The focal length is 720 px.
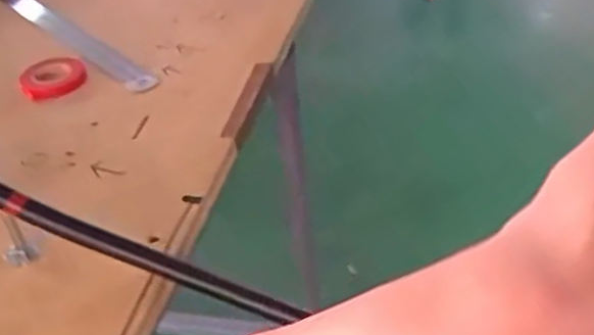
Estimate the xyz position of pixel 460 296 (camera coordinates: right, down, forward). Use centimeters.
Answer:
(3.6, 2.9, 15.8)

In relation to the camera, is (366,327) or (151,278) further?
(151,278)

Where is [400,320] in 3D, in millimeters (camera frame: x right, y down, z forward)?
(23, 34, 159)

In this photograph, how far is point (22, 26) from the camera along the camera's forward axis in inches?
32.04

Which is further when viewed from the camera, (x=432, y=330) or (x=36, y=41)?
(x=36, y=41)

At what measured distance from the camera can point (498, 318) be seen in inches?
5.99

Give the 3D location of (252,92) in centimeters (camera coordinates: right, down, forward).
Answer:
(-3.9, -6.6, 63.0)

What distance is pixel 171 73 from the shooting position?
66.1cm

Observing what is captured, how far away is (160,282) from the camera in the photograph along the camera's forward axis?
0.457m

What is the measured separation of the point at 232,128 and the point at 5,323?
228 millimetres

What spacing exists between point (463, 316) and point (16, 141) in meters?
0.516

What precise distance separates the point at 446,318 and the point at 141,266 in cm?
32.5

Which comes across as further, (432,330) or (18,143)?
(18,143)

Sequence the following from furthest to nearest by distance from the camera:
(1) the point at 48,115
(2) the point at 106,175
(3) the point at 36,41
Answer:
(3) the point at 36,41 > (1) the point at 48,115 > (2) the point at 106,175

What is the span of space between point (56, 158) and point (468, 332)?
19.27 inches

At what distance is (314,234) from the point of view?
2023 mm

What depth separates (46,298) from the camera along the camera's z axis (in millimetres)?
458

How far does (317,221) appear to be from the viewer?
200.8cm

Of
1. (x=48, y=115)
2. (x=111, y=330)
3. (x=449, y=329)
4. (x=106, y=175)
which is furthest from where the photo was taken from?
(x=48, y=115)

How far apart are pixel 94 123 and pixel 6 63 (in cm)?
26.2

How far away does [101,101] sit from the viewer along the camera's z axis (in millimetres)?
641

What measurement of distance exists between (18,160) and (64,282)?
0.149 m

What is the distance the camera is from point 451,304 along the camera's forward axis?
0.157 metres
